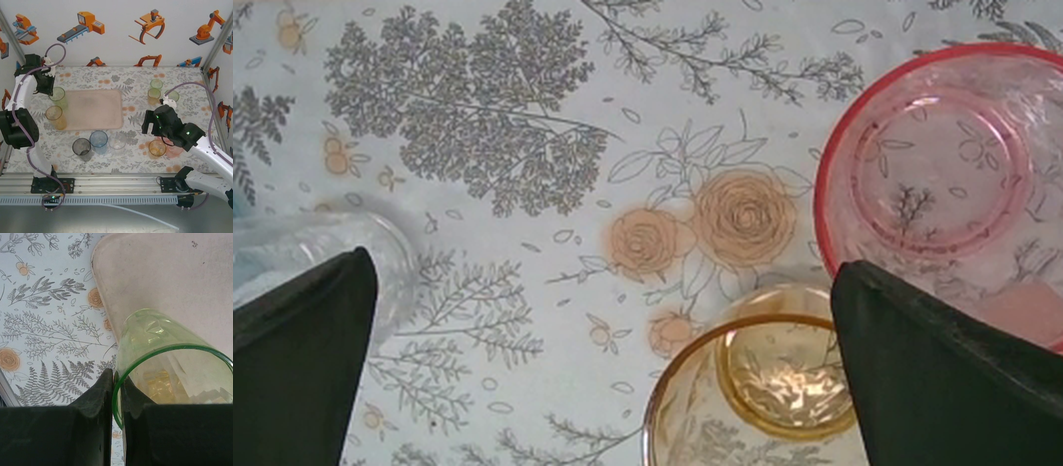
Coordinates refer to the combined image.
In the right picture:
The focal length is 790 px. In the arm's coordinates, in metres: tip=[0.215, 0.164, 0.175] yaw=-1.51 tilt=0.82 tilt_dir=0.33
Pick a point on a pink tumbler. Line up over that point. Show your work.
Pink tumbler: at (989, 188)
Spot straight below the gripper: (726, 189)
Error right in the picture: about 0.094 m
Error up in the picture: about 0.003 m
Picture right, in the arm's axes = (cos(yaw), sin(yaw)) = (cos(-1.51), sin(-1.51)) = (0.061, -0.998)
Picture up, in the arm's axes = (-sin(yaw), cos(yaw)) = (0.998, 0.061)
Move = error right * picture right + error up * picture up = 0.094 * (0.061, -0.998) + 0.003 * (0.998, 0.061) = (0.009, -0.094) m
Target = tip + move = (0.215, 0.164) + (0.009, -0.094) = (0.224, 0.070) m
Length of the move = sqrt(0.009^2 + (-0.094)^2) = 0.094 m
Already lined up (within 0.02 m)? 0.094 >= 0.02, so no
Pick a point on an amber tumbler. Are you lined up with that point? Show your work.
Amber tumbler: at (769, 449)
Spot straight below the gripper: (726, 189)
Error right in the picture: about 0.019 m
Error up in the picture: about -0.103 m
Picture right, in the arm's axes = (cos(yaw), sin(yaw)) = (cos(-1.51), sin(-1.51)) = (0.061, -0.998)
Picture up, in the arm's axes = (-sin(yaw), cos(yaw)) = (0.998, 0.061)
Move = error right * picture right + error up * picture up = 0.019 * (0.061, -0.998) + (-0.103) * (0.998, 0.061) = (-0.102, -0.025) m
Target = tip + move = (0.215, 0.164) + (-0.102, -0.025) = (0.113, 0.139) m
Length of the move = sqrt((-0.102)^2 + (-0.025)^2) = 0.105 m
Lined up (within 0.02 m)? 0.105 >= 0.02, so no
